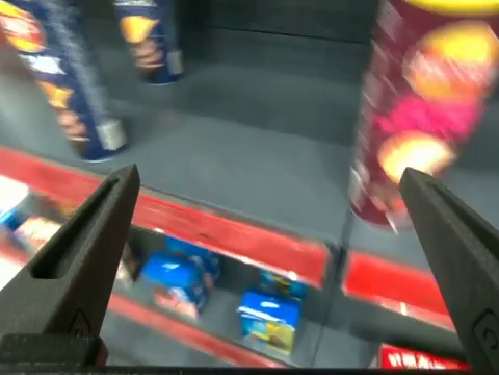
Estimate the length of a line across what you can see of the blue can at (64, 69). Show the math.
Actual size ≈ 6.1 cm
Endpoints: (39, 85), (89, 55)
Size in pixels = √((89 - 39)² + (85 - 55)²) = 58 px
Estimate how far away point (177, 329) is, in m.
0.690
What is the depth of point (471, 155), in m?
0.372
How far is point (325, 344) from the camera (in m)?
0.639
